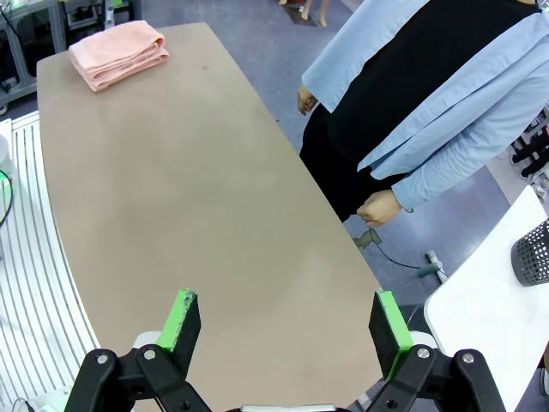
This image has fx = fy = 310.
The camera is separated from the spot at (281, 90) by 216.1 cm.
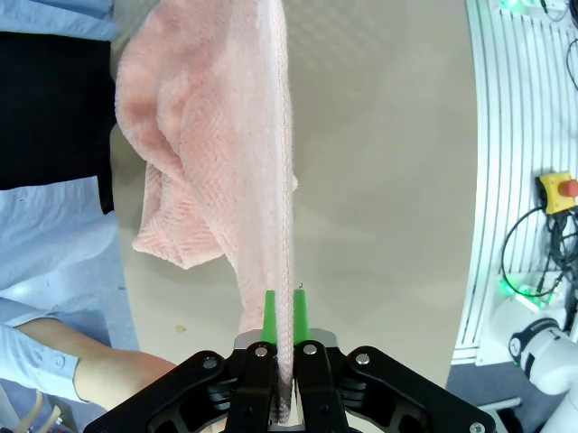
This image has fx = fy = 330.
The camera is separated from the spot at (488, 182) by 57.9 cm.
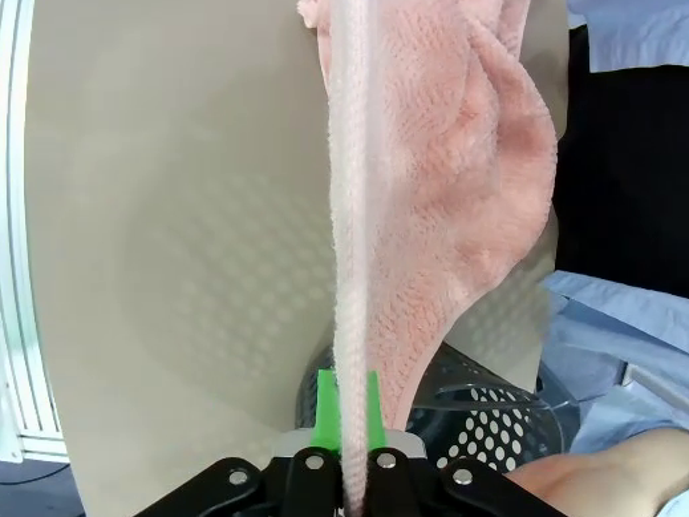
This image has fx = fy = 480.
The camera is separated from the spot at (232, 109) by 43.9 cm.
